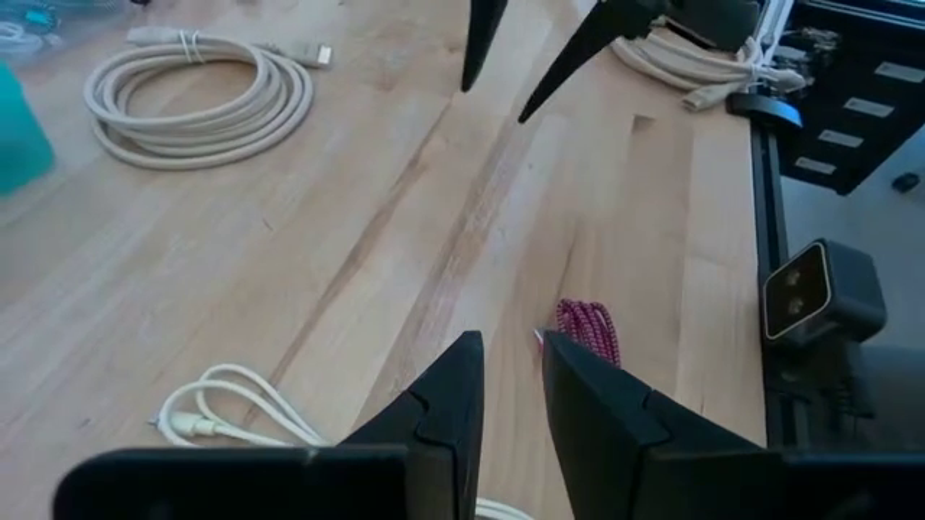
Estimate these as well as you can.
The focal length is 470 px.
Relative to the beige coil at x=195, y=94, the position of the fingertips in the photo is lower.
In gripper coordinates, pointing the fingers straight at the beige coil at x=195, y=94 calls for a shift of 215 millimetres left and 57 millimetres up.
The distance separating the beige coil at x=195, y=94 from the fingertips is 352 millimetres.
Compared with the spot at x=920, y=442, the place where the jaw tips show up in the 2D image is higher.
